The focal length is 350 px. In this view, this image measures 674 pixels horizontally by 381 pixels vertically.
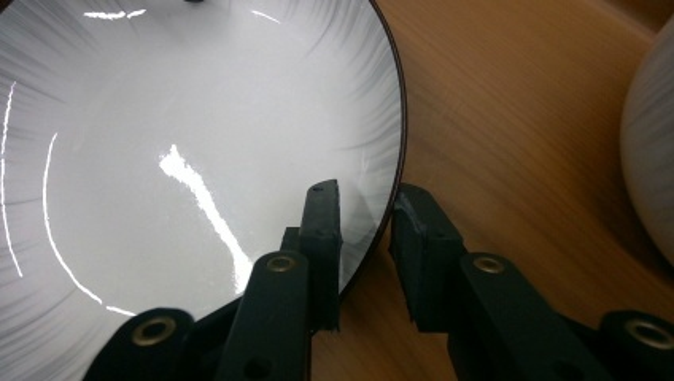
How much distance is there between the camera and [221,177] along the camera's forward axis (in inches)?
4.94

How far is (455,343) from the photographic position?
70 mm

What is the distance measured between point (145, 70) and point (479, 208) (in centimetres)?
15.3

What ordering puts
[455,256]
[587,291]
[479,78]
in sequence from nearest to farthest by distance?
[455,256]
[587,291]
[479,78]

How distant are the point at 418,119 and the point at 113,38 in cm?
14.3

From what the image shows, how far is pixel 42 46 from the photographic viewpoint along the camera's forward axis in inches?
5.79

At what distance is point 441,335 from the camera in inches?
4.55

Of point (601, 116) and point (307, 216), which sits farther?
point (601, 116)

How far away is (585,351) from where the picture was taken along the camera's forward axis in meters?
0.048

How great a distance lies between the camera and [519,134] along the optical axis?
0.129 meters

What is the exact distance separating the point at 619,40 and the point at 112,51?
21.5 centimetres

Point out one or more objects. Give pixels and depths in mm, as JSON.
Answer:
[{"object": "tray", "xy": [306, 94], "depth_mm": 130}]

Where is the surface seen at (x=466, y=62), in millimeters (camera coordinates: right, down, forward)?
(53, -52, 140)

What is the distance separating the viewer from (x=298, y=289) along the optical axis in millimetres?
61

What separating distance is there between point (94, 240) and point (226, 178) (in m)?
0.056

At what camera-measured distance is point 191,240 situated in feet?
0.390

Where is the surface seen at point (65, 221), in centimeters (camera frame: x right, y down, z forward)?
(-10.6, 1.2, 13.4)
